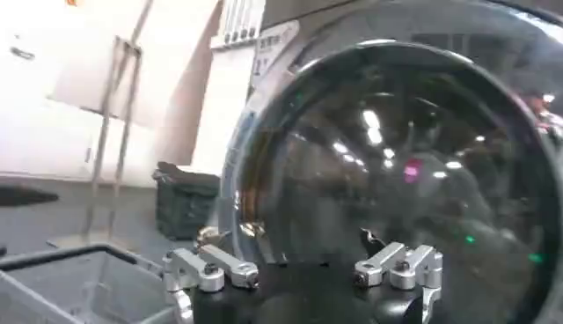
Measured from the camera, the spot at pixel (292, 19) is 0.553 m away.
